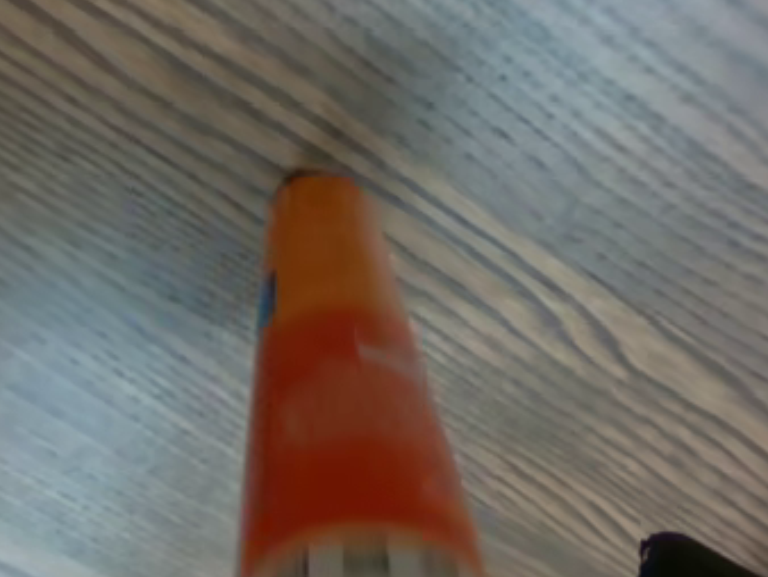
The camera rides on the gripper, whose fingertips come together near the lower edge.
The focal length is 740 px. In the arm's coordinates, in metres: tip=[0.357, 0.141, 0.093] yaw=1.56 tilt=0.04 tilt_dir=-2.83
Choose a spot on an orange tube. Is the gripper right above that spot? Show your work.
Orange tube: at (351, 464)
Spot straight below the gripper: (283, 268)
Gap right in the picture: about 0.009 m
Gap up in the picture: about 0.020 m (as if seen from straight overhead; perspective puts the point's pixel below the landing spot)
Picture right, in the arm's axes = (cos(yaw), sin(yaw)) = (cos(1.56), sin(1.56)) = (0.011, 1.000)
Picture up, in the arm's axes = (-sin(yaw), cos(yaw)) = (-1.000, 0.011)
Move = gap right * picture right + gap up * picture up = 0.009 * (0.011, 1.000) + 0.020 * (-1.000, 0.011) = (-0.020, 0.009) m
New position = tip + move = (0.357, 0.141) + (-0.020, 0.009) = (0.337, 0.150) m
Length of the move = sqrt((-0.020)^2 + 0.009^2) = 0.022 m
Lined up (within 0.02 m)? 0.022 >= 0.02, so no
